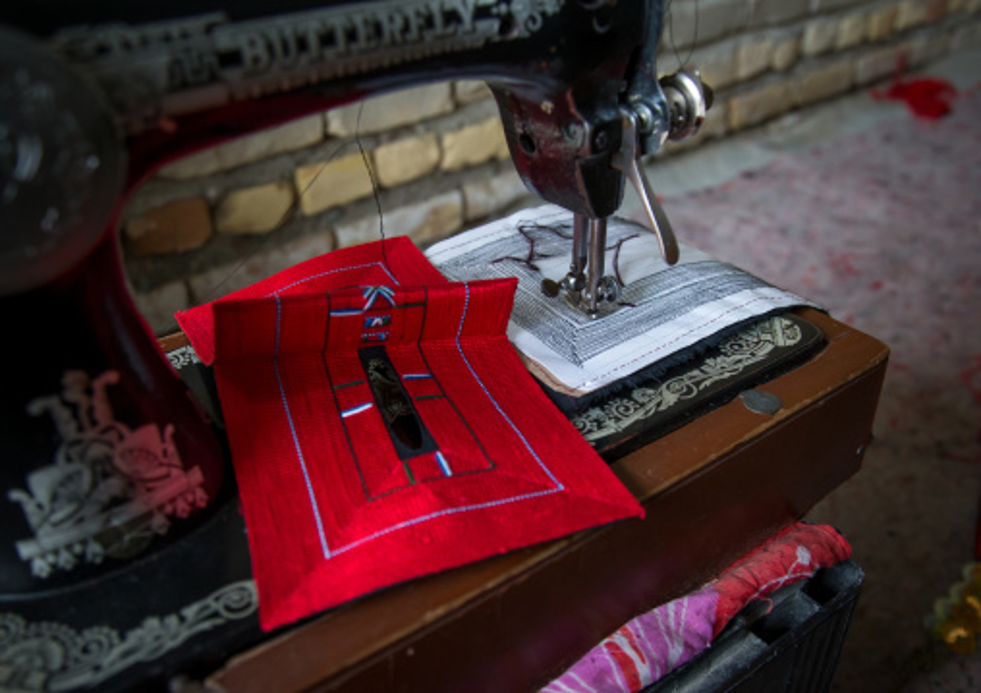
- Quick one: point (329, 12) or point (201, 334), which is farther out from the camera?
- point (201, 334)
- closer one? point (49, 344) / the red burqa mask at (391, 431)
- point (49, 344)
- Work out how far the red burqa mask at (391, 431) is from point (321, 317).
- 56 mm
